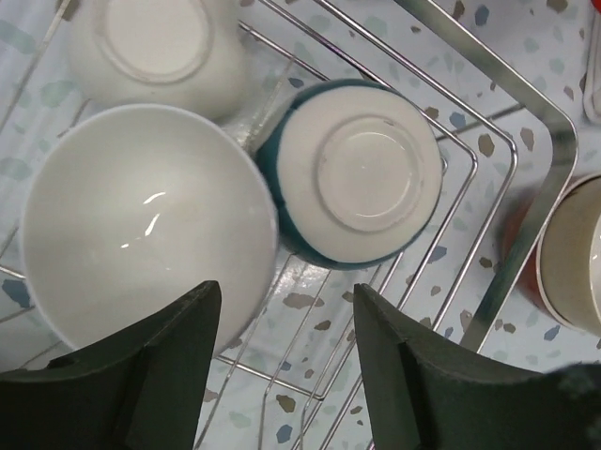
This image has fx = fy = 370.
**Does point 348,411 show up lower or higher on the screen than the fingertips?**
Lower

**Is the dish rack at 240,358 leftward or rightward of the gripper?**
Left

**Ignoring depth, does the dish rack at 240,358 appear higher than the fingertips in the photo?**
No

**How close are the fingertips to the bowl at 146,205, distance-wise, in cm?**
9.4 cm

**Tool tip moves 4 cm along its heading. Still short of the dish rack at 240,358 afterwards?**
No

